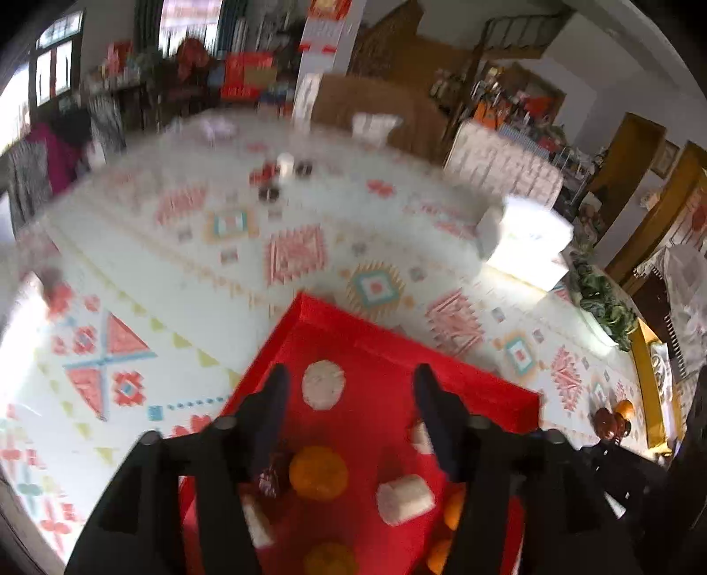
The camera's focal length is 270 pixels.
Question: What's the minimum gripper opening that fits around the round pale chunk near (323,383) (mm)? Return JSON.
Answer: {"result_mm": 27}

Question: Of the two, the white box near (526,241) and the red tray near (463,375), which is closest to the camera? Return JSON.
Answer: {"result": "red tray"}

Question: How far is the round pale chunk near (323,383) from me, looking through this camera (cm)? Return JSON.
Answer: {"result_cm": 16.6}

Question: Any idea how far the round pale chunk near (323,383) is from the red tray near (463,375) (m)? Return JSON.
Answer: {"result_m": 0.117}

